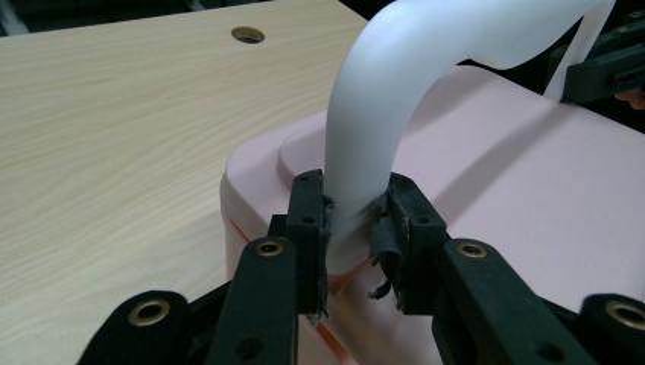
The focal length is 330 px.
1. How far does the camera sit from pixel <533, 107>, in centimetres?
20.5 cm
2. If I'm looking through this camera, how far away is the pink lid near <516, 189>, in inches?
6.2 in
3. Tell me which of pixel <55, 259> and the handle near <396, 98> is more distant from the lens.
Pixel <55, 259>
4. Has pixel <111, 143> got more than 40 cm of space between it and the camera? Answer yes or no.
No
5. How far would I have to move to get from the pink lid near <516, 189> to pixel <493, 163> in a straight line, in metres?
0.019 m
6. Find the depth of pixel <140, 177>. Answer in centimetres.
29.9 cm
